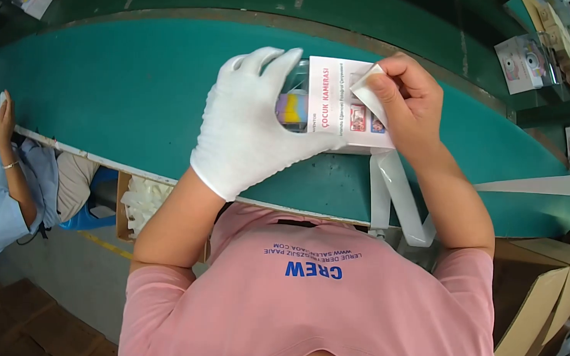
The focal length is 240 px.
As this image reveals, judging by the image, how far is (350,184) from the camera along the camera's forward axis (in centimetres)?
38.3

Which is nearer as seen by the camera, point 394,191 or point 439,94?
point 439,94

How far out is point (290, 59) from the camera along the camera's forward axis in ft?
0.686

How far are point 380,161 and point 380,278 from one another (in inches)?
6.35

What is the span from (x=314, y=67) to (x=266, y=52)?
0.054m

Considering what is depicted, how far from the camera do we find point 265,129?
0.207 meters

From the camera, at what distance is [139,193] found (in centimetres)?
75.1

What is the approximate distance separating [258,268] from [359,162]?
9.64 inches

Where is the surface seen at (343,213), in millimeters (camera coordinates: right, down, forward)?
(99, 62, 387)

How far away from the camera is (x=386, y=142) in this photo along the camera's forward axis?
0.235m

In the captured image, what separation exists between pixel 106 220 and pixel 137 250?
81.0 centimetres

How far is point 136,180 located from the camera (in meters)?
0.726

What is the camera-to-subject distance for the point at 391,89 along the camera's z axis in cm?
18.0

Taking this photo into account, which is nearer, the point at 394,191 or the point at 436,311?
the point at 436,311

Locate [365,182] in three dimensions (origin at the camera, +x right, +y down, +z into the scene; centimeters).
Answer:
(13.7, 0.9, 38.4)

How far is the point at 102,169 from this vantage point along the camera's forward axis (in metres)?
0.669

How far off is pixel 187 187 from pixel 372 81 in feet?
0.698

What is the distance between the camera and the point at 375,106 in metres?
0.202

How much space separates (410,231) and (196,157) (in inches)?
13.30

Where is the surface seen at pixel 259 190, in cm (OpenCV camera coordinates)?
(-4.1, 2.1, 37.6)
